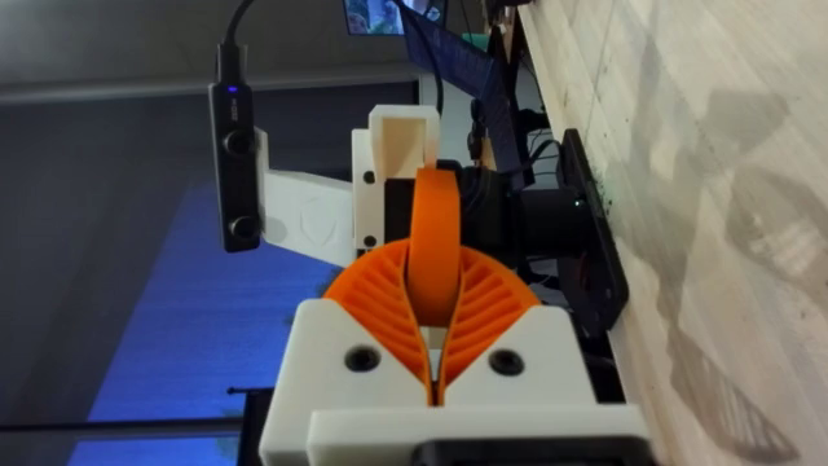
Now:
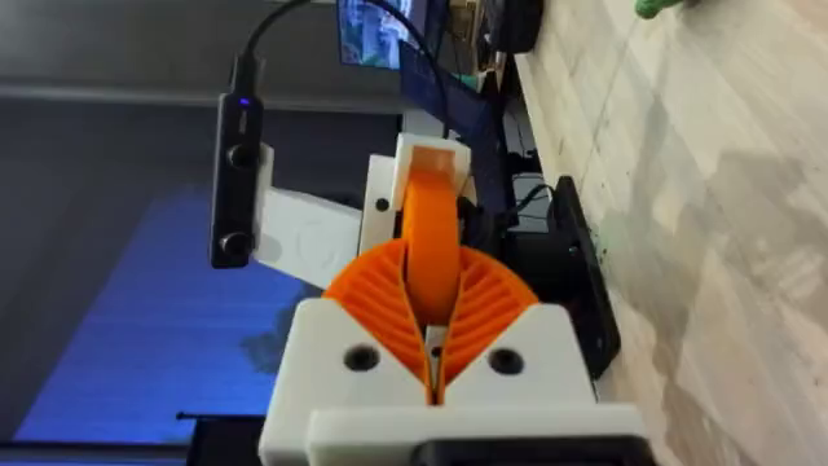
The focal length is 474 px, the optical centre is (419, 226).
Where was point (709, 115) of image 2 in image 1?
[698, 53]
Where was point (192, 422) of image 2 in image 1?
[242, 396]
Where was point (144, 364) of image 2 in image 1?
[193, 345]
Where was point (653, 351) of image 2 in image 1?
[658, 297]
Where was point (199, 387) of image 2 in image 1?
[246, 363]
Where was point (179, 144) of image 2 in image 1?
[201, 131]
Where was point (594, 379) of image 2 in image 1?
[606, 332]
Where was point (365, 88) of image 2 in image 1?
[378, 57]
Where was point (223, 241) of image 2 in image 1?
[231, 226]
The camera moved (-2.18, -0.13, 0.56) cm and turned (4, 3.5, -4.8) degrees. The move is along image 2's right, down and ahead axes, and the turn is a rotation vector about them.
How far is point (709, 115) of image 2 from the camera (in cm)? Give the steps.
Same point in image 1: (698, 53)
Lens distortion: small
Corrected for the turn = (698, 53) rotated by (-4, -3.5, 4.8) degrees = (666, 116)
Shift in x = 666 - 709 = -43 px
Pixels from centre = 666 - 419 = 247 px
Depth = (focal length * move right - pixels from centre * move ahead) / shift = (474 * (-2.18) - 247 * 0.56) / (-43) = (-1033.32 - 138.32) / (-43) = -1171.64 / (-43) = 27.2 cm
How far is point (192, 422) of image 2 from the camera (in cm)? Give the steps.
Same point in image 1: (242, 396)
Lens distortion: small
Corrected for the turn = (242, 396) rotated by (-4, -3.5, 4.8) degrees = (187, 422)
Shift in x = 187 - 192 = -5 px, too small to triangulate
Estimated depth ≈ 223.1 cm
